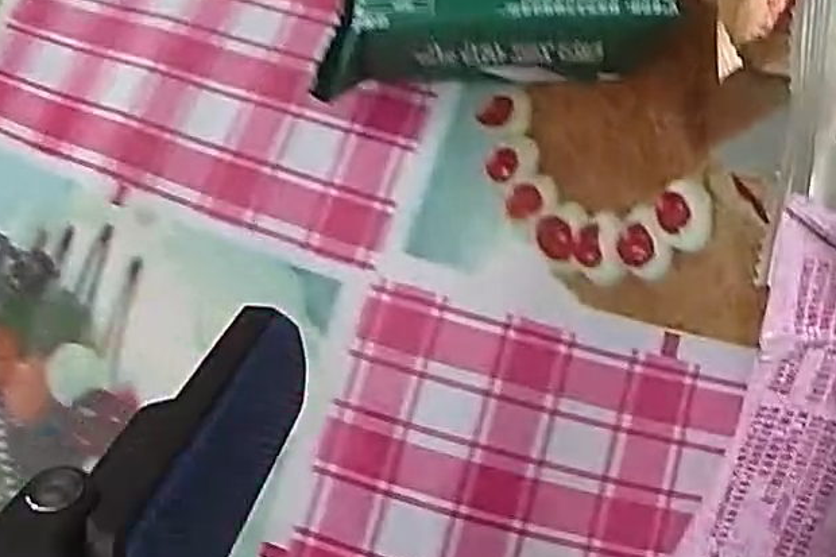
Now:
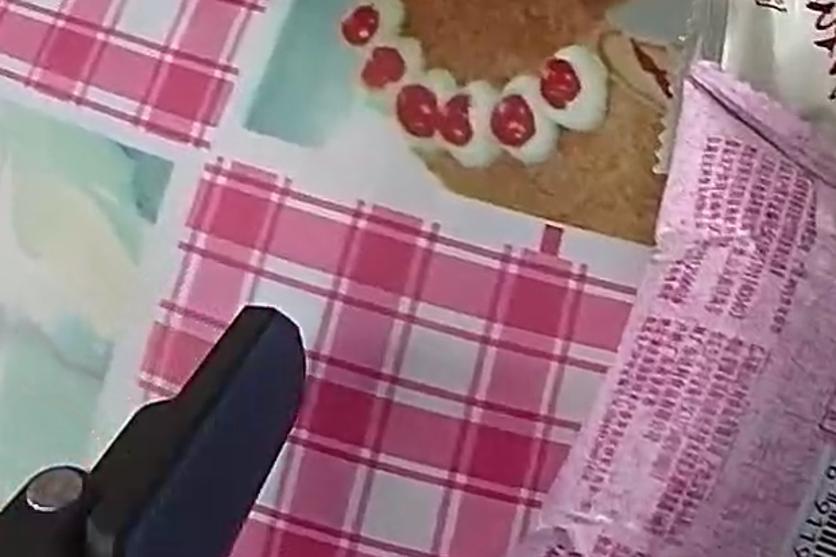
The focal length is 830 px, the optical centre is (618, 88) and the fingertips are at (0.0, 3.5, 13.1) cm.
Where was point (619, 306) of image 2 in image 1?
[730, 398]
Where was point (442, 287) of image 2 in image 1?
[580, 385]
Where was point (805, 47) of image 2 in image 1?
out of view
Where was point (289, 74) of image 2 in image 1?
[441, 207]
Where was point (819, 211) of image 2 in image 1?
out of view
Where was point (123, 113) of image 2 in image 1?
[292, 239]
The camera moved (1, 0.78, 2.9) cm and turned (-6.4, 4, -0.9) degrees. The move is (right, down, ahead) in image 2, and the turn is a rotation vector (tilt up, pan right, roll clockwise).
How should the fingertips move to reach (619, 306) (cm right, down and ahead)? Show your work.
Same point in image 1: (730, 398)
Lens distortion: too large to triangulate
Depth ~ 13.9 cm
Right of the camera = (x - centre x) * depth / focal length = (619 - 618) * 13.9 / 830 = 0.0 cm
Down from the camera = (y - centre y) * depth / focal length = (306 - 88) * 13.9 / 830 = 3.7 cm
From the fingertips = (right, down, depth) - fingertips = (0.0, 3.7, 13.9) - (0.0, 3.5, 13.1) = (0.0, 0.2, 0.8) cm
Would the fingertips close on that exact spot? maybe
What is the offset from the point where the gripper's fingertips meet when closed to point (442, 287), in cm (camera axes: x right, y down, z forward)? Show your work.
Same point in image 1: (580, 385)
Lens distortion: small
Corrected for the turn = (580, 385) rotated by (6.4, -4, 0.9) degrees = (520, 284)
Shift in x = 520 - 442 = 78 px
Pixels from centre = 520 - 618 = -98 px
Depth = (focal length * move right - pixels from centre * move ahead) / shift = (830 * 1 - (-98) * 2.9) / 78 = (830 - (-284.2)) / 78 = 1114.2 / 78 = 14.3 cm
Right of the camera = (x - centre x) * depth / focal length = (442 - 618) * 14.3 / 830 = -3.0 cm
Down from the camera = (y - centre y) * depth / focal length = (287 - 88) * 14.3 / 830 = 3.4 cm
From the fingertips = (right, down, depth) - fingertips = (-3.0, 3.4, 14.3) - (0.0, 3.5, 13.1) = (-3.0, -0.1, 1.2) cm
Would the fingertips close on that exact spot? maybe
